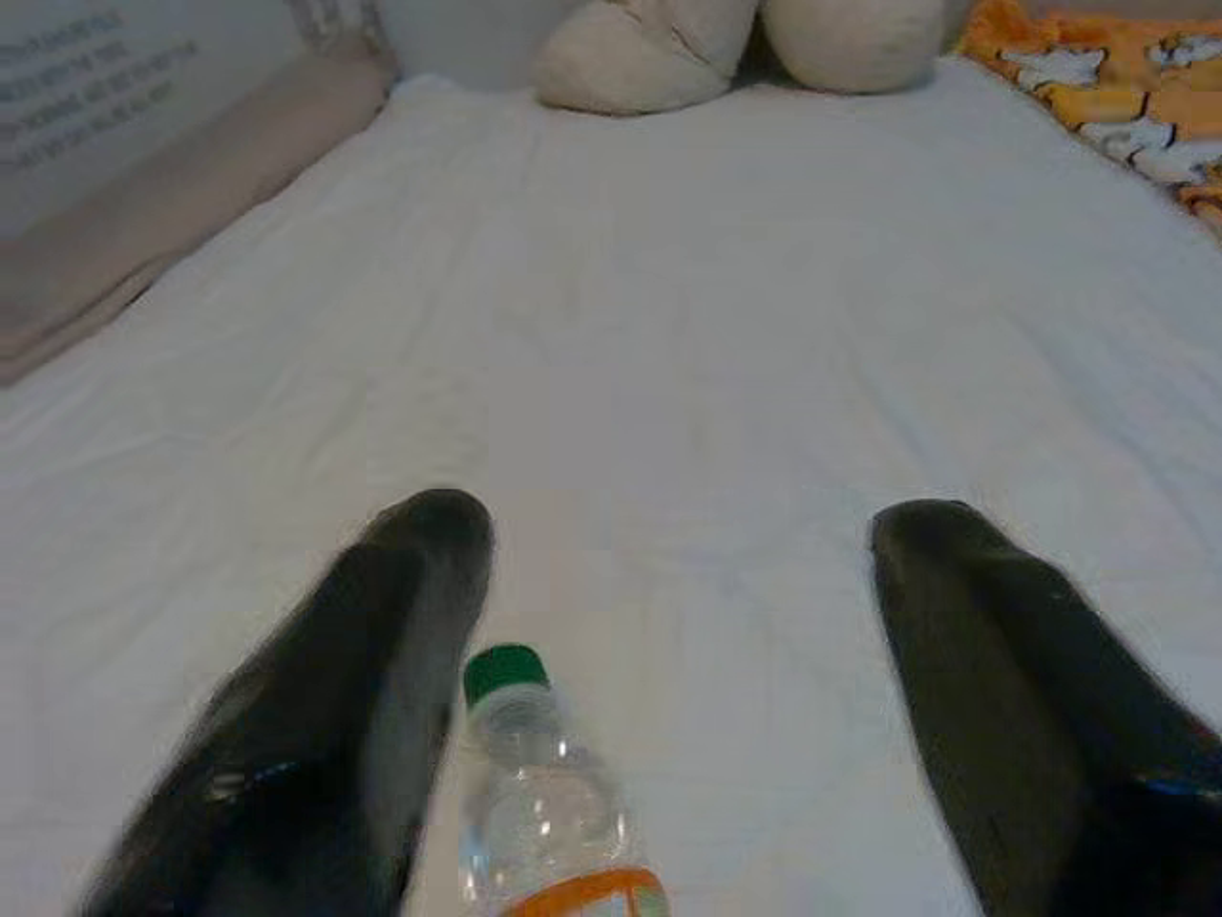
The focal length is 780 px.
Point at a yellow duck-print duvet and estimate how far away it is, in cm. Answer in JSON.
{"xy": [1135, 86], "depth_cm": 78.9}
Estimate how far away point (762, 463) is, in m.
0.388
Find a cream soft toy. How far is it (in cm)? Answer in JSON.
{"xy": [625, 56], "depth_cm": 85.7}
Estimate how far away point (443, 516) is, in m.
0.092
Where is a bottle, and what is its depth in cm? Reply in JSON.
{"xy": [554, 849], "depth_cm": 21.2}
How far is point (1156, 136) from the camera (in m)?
0.692
